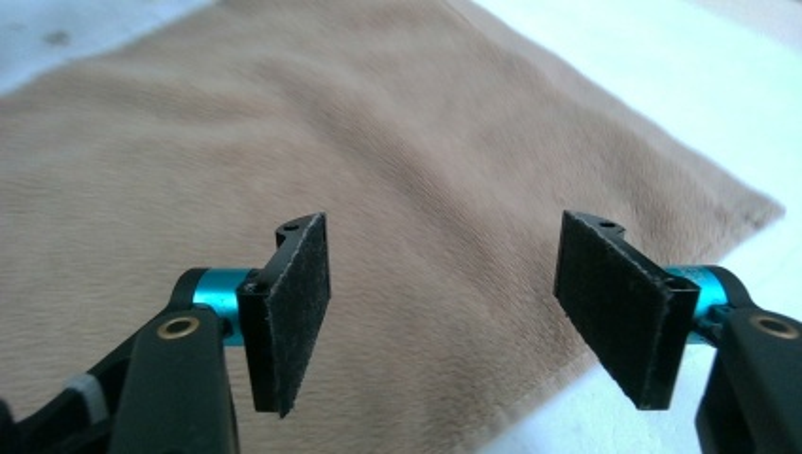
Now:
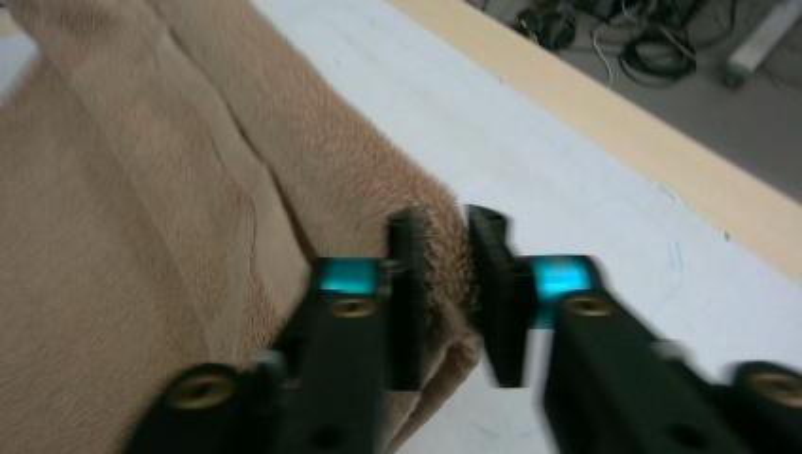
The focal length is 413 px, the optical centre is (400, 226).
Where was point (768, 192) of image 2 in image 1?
out of view
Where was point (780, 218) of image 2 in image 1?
out of view
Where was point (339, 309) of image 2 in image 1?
on the gripper
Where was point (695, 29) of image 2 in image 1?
out of view
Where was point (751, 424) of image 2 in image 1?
on the gripper
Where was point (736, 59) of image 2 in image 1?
out of view
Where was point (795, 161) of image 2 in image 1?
out of view
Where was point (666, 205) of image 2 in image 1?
out of view
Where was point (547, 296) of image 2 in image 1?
on the gripper
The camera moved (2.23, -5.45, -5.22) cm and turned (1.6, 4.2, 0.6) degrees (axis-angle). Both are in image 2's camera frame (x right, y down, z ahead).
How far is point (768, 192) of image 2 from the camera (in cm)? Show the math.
Same point in image 1: out of view, so can't triangulate
Depth ≈ 28.1 cm
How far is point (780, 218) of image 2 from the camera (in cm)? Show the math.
Same point in image 1: out of view, so can't triangulate
Depth ≈ 26.9 cm
